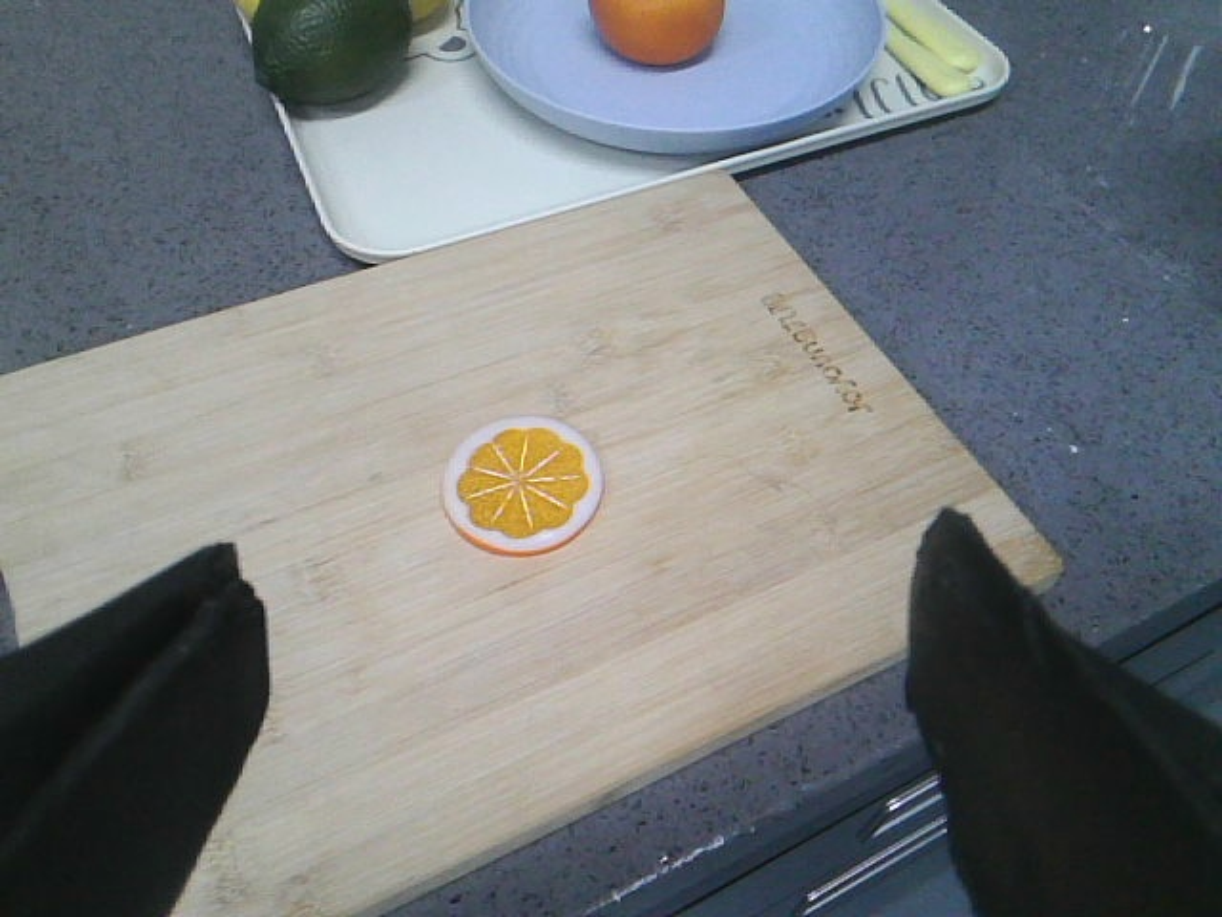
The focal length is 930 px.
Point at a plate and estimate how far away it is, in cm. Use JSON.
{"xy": [783, 62], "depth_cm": 52.9}
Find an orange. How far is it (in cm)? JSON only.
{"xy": [659, 33], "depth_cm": 49.1}
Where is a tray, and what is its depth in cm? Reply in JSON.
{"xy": [430, 167], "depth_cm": 46.8}
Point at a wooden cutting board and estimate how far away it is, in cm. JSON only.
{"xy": [468, 698], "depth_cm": 28.8}
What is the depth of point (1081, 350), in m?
0.398
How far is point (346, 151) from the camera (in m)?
0.474
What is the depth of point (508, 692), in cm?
28.9
